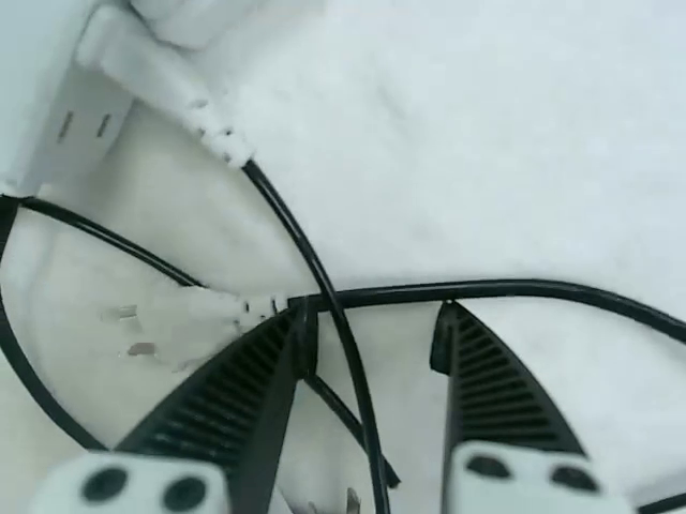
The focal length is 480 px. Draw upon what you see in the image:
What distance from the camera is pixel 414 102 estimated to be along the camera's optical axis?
0.378 ft

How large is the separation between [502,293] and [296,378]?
56 millimetres

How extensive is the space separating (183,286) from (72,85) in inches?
2.40

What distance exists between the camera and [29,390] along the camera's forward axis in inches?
6.41

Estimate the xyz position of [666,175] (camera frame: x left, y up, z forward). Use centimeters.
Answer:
(-7.0, 1.9, 10.9)

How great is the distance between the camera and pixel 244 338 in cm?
11.2

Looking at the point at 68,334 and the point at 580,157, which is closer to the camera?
the point at 580,157

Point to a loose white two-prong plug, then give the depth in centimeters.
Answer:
(177, 322), 14.6 centimeters

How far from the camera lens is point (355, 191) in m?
0.124

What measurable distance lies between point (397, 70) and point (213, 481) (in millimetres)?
93

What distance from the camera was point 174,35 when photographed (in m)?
0.105

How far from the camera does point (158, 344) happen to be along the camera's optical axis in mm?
150

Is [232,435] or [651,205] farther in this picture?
[651,205]

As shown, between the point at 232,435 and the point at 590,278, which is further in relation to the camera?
the point at 590,278

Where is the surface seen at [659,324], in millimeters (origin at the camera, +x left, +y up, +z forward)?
(-75, -17, 118)

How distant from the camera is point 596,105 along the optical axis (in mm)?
108

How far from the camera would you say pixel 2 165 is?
107mm

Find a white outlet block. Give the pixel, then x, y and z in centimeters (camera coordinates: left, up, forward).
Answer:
[75,122], at (6.4, 3.1, 11.2)

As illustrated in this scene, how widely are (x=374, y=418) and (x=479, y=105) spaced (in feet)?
0.286
